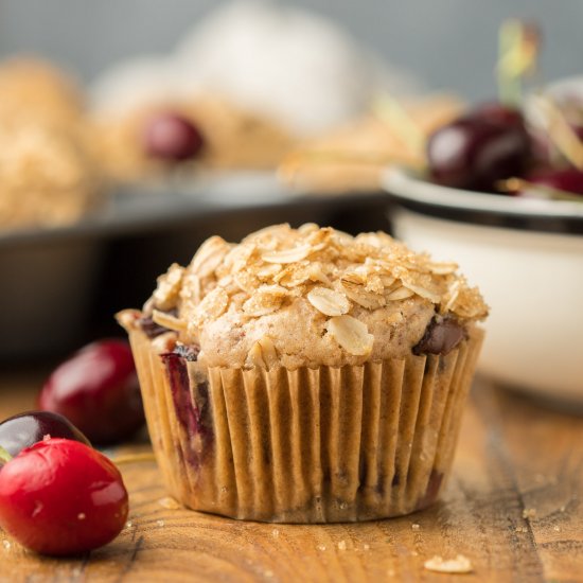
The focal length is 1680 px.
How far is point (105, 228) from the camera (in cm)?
43.7
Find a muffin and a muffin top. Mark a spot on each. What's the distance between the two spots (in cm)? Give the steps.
Muffin: pixel (305, 373), depth ≈ 31.0 cm
Muffin top: pixel (310, 300), depth ≈ 31.4 cm
Difference across the image ≈ 1.4 cm
Depth difference = 31.4 − 31.0 = 0.4 cm
Straight-line distance = √(difference across the image² + depth difference²) = √(1.4² + 0.4²) = 1.5 cm
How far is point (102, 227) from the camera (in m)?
0.437
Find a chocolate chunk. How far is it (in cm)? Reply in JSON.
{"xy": [441, 337], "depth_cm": 31.9}
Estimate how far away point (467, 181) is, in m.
0.393
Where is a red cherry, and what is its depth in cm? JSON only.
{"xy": [98, 392], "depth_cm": 36.9}
